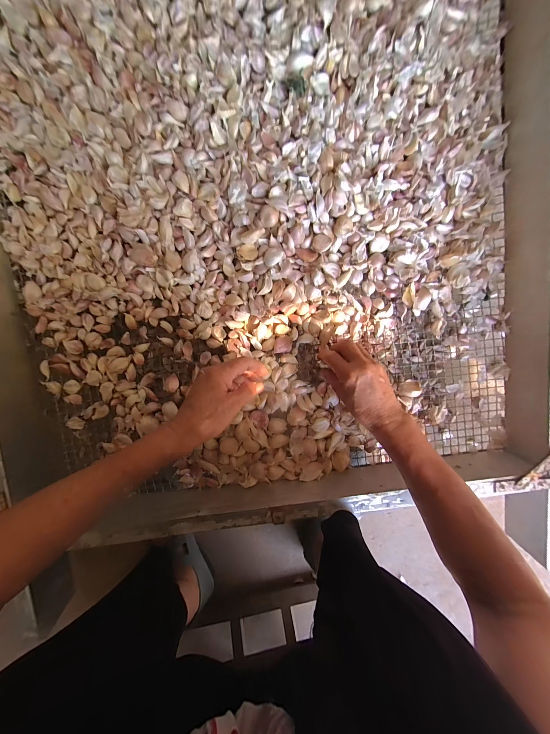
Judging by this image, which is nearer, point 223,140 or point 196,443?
point 196,443

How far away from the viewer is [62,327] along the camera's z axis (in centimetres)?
40.4

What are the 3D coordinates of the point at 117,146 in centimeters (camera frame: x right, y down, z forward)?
(-23.3, -32.4, 38.2)

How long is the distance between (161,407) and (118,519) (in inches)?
6.40

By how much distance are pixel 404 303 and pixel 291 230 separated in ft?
0.703

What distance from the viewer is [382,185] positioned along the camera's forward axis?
0.388 m

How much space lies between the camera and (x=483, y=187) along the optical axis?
1.306 ft

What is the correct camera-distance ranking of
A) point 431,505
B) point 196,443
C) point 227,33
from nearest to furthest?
point 196,443 → point 431,505 → point 227,33

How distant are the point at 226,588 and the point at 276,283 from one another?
1.928 feet

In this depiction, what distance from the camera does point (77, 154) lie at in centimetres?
37.4

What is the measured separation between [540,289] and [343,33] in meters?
0.446

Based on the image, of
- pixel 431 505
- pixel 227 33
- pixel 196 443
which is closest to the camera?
pixel 196 443

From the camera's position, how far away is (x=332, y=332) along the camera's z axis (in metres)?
0.421

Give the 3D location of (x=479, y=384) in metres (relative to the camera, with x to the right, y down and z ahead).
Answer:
(0.338, 0.029, 0.436)

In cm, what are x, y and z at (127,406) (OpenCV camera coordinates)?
(-23.5, 6.4, 41.5)

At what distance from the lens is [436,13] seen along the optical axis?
1.206ft

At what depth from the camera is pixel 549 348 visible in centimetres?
35.3

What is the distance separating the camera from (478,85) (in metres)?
0.381

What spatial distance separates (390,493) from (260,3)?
2.317 feet

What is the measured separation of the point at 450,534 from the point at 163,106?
26.21 inches

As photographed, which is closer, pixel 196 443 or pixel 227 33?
pixel 196 443

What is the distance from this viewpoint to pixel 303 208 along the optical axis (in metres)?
0.391

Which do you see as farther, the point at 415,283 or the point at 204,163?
the point at 415,283
